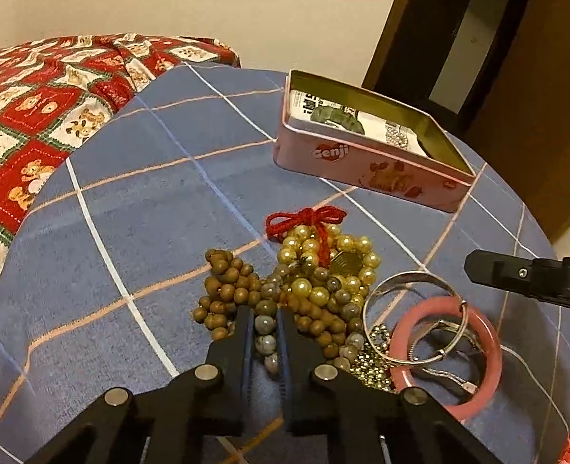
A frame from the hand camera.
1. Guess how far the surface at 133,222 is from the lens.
15.9 cm
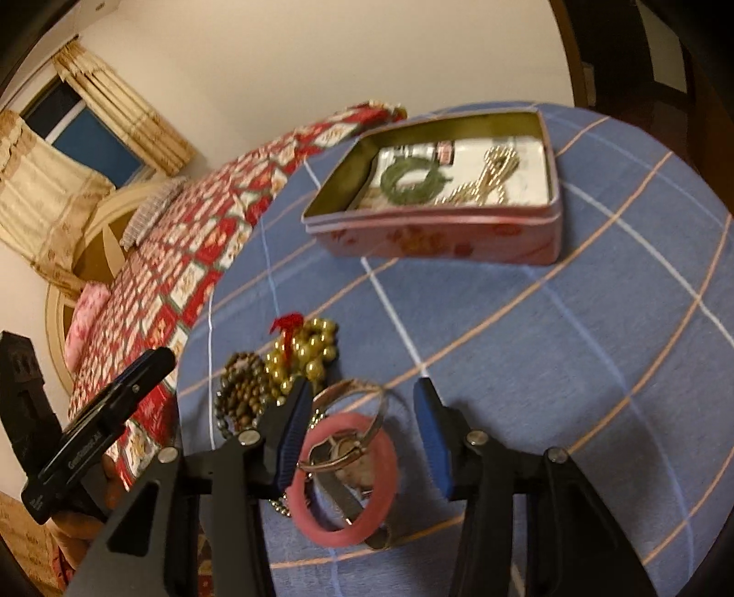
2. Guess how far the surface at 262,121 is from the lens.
162.9 cm
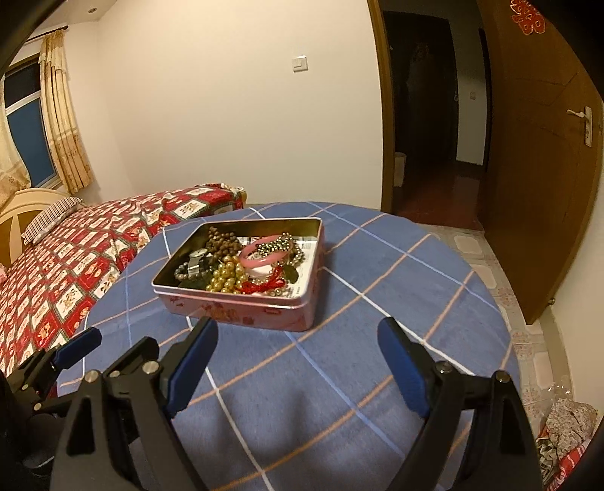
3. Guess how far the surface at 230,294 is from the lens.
21.4 cm
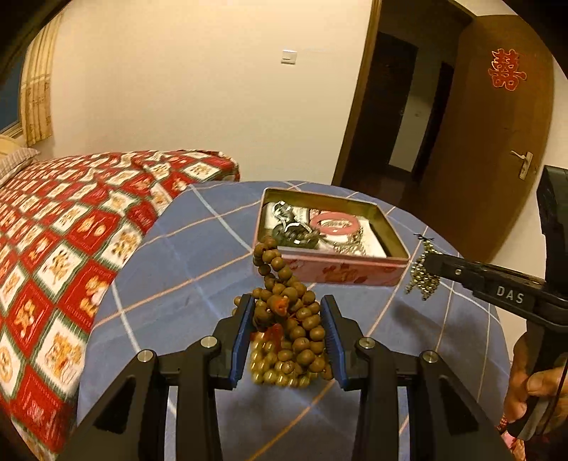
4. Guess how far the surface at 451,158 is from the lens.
116.4 cm
